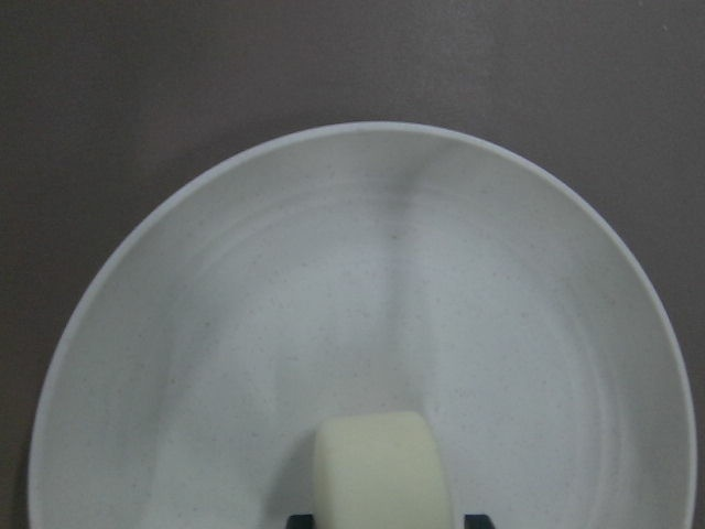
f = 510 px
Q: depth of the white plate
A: 167 mm
